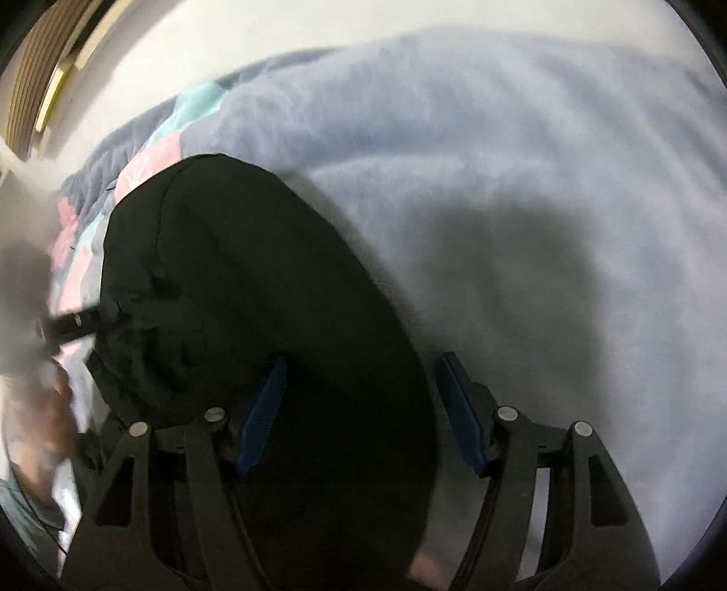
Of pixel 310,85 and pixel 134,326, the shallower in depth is pixel 134,326.
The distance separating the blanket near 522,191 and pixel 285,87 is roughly 0.26 metres.
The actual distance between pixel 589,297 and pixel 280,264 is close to 0.17 metres.
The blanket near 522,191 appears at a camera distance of 0.15 metres.
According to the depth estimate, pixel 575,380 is 0.11 metres from the camera.
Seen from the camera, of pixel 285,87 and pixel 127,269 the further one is pixel 285,87.
